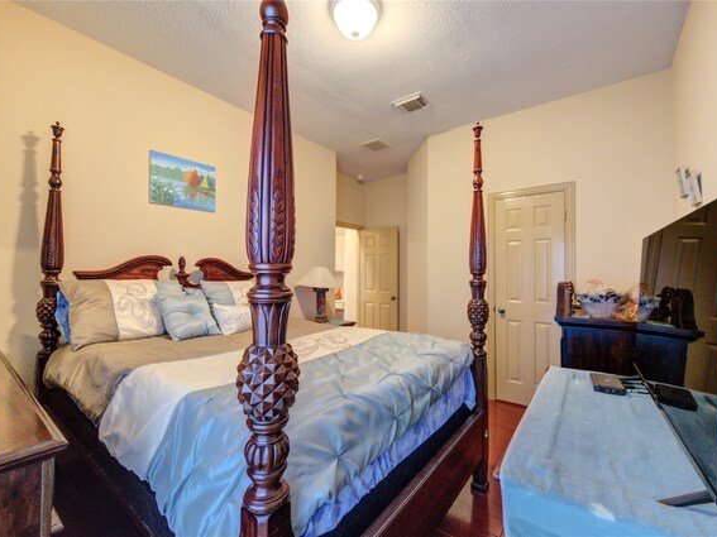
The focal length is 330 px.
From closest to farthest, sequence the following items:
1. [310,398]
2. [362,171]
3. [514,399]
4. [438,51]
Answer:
[310,398]
[438,51]
[514,399]
[362,171]

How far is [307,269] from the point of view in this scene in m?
4.14

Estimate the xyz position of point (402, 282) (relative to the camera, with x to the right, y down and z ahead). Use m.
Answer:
(0.73, 0.23, 5.29)

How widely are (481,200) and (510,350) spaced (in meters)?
2.02

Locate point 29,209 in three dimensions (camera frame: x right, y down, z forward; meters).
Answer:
(-2.18, -0.40, 2.24)

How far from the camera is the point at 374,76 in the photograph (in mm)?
2817

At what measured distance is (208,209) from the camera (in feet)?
10.4

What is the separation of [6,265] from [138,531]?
1.88 metres

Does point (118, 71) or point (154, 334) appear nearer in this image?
point (154, 334)

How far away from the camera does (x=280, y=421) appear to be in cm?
77

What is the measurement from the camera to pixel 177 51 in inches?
102

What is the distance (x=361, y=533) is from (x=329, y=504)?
29 cm

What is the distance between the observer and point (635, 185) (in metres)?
2.79

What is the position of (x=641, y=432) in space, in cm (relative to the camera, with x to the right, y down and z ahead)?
(89, 51, 99)

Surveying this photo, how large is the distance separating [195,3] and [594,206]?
11.6ft

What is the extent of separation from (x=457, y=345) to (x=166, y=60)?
3161mm

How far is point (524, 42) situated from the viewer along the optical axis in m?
2.38

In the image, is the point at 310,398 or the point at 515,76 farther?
the point at 515,76

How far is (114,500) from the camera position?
1623 mm

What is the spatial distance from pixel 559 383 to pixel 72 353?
256 cm

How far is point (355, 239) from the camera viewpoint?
19.6 ft

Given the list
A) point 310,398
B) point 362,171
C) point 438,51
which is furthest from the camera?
point 362,171

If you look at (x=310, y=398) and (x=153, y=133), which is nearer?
(x=310, y=398)
